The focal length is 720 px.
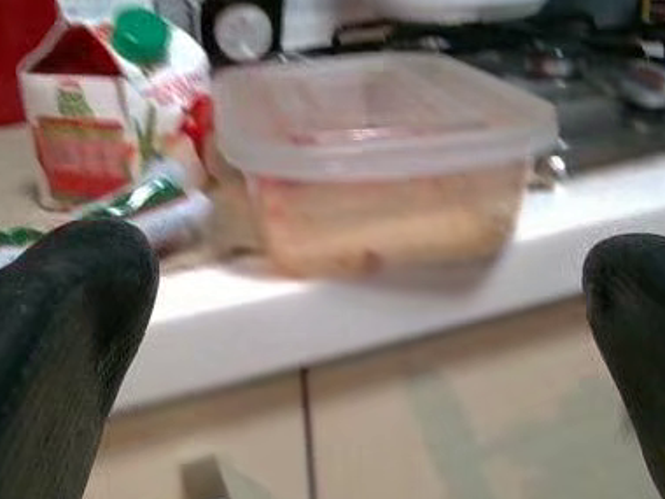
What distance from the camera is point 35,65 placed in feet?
1.113

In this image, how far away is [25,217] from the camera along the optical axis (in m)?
0.362

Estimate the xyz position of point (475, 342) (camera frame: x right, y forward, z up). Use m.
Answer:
(0.070, 0.355, -0.045)

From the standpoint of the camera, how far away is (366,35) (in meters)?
0.696

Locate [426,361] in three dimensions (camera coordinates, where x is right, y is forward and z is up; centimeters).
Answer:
(4.4, 34.7, -5.3)

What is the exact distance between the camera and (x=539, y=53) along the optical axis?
55.6cm

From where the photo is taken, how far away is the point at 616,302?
0.096 m

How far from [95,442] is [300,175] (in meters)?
0.184

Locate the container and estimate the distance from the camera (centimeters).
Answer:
(380, 167), 25.9 centimeters

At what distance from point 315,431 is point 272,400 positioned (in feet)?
0.105

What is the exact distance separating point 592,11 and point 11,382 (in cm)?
82.8

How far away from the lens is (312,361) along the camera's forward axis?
29.9 cm

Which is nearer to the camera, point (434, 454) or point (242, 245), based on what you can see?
point (242, 245)

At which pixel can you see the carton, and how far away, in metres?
[105,95], 0.322 metres

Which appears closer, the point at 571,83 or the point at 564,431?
the point at 564,431

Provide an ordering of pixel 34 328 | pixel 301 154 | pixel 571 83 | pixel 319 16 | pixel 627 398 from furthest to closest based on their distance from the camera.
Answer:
pixel 319 16
pixel 571 83
pixel 301 154
pixel 627 398
pixel 34 328

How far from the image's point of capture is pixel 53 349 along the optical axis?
2.70 inches

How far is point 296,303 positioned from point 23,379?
0.226 metres

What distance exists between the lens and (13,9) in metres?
0.526
